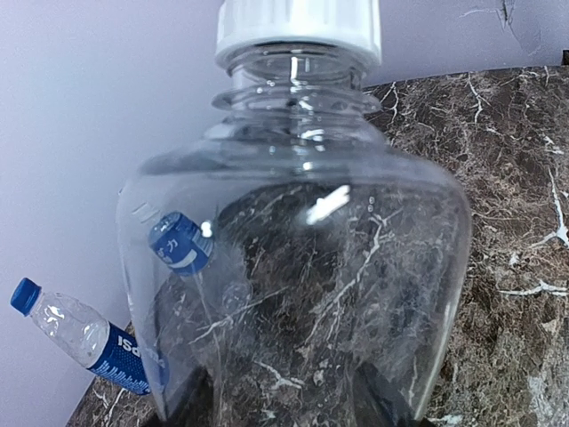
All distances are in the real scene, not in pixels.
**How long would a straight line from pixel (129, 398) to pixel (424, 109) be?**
That's roughly 0.676 meters.

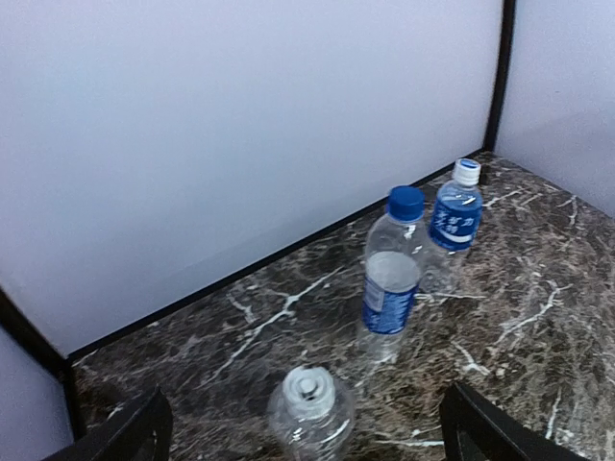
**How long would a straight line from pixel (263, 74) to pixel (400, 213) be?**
That's roughly 0.281 meters.

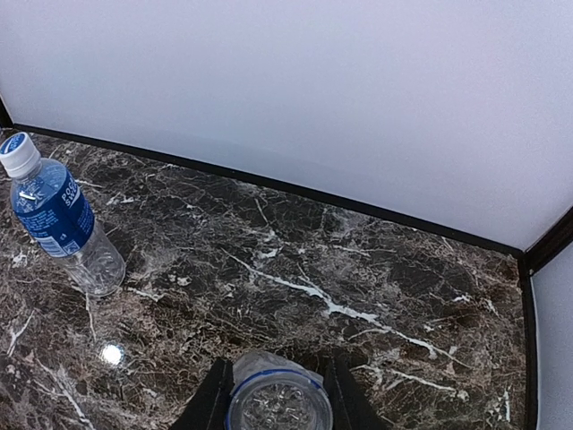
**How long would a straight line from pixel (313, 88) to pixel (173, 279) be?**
That's roughly 0.275 meters.

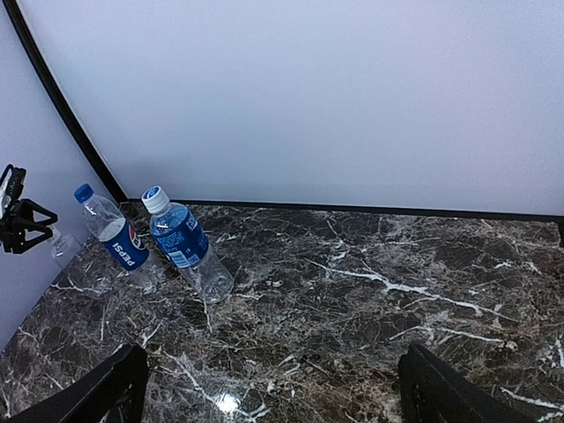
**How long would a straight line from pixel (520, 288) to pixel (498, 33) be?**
That's roughly 0.334 meters.

